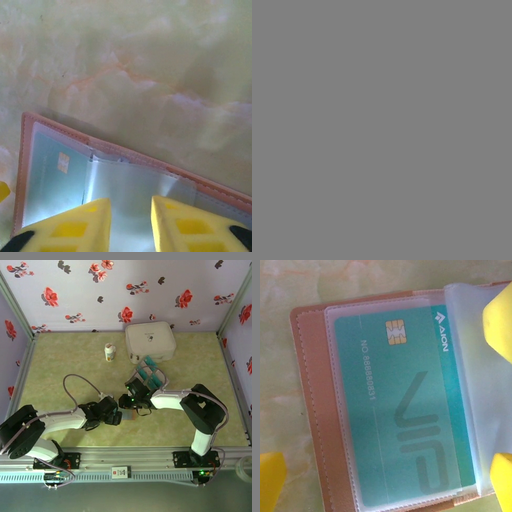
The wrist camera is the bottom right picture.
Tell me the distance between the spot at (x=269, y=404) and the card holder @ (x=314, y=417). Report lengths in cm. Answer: about 2.3 centimeters
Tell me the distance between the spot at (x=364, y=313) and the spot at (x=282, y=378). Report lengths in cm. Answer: about 5.0 centimeters
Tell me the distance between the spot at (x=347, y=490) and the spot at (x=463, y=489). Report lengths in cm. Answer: about 5.5 centimeters
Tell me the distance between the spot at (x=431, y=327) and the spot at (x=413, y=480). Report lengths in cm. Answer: about 7.1 centimeters
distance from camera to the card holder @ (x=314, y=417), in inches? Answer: about 3.7 inches
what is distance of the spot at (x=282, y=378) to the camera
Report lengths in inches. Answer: about 3.9 inches
